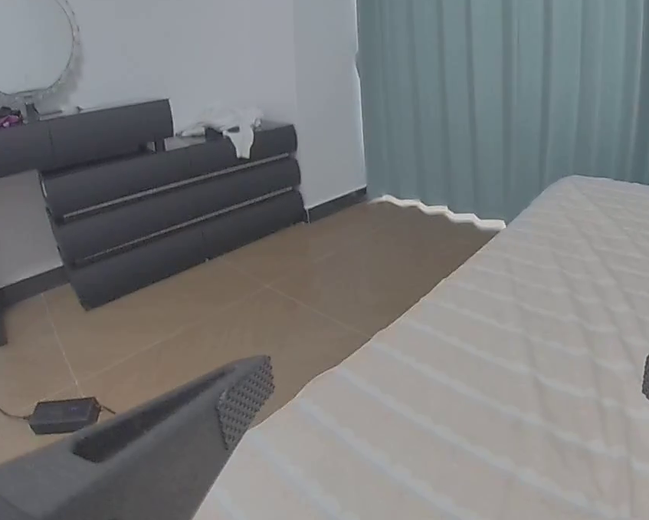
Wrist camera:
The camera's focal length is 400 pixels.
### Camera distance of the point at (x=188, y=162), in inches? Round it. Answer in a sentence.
In this image, the depth of the point at (x=188, y=162) is roughly 69 in.

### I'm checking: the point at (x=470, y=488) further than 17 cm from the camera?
Yes

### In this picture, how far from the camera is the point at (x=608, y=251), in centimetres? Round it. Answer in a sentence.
The distance from the camera to the point at (x=608, y=251) is 75 cm.

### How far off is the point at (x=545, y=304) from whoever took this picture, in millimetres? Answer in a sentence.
The point at (x=545, y=304) lies at roughly 649 mm from the camera.

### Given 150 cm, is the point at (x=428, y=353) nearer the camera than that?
Yes

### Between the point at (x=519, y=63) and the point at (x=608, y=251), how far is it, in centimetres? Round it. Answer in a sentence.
Taking depth into account, the point at (x=608, y=251) and the point at (x=519, y=63) are 117 cm apart.

